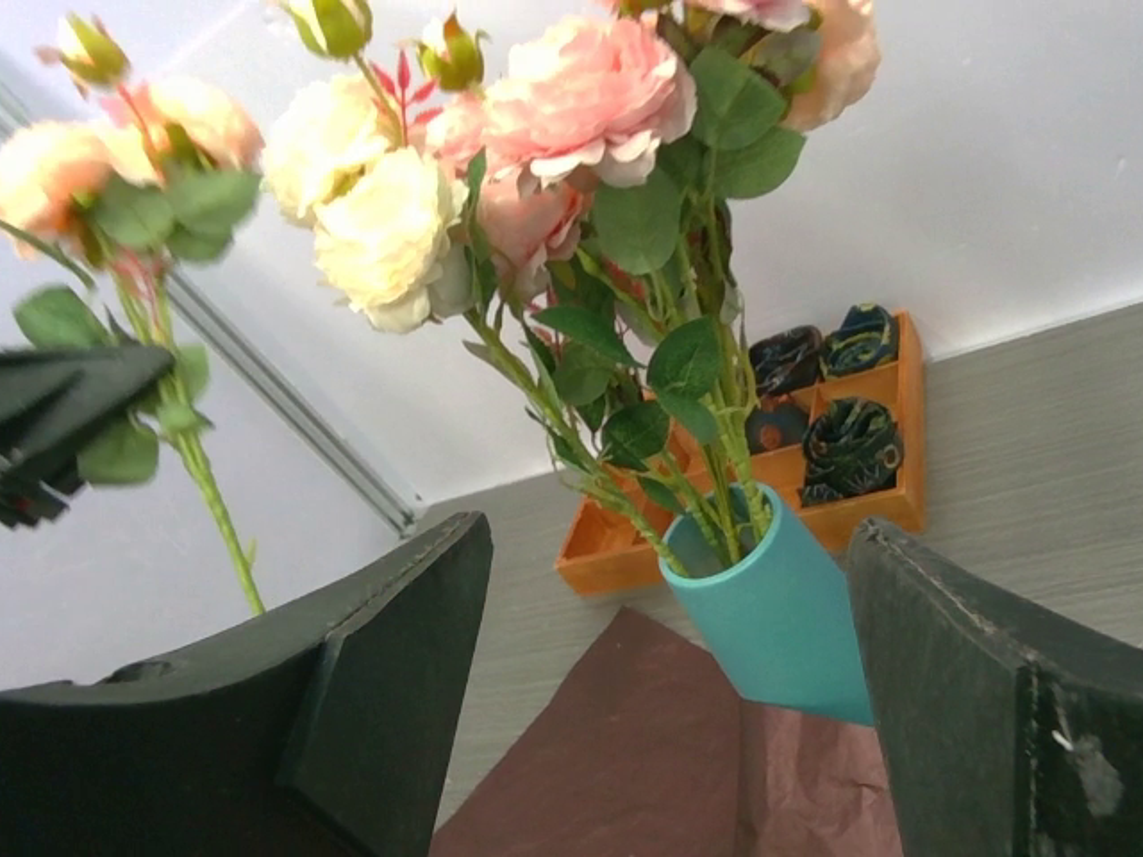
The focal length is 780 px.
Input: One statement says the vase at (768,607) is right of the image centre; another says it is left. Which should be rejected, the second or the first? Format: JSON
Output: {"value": "the second"}
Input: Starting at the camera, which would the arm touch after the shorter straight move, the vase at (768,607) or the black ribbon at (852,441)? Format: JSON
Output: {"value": "the vase"}
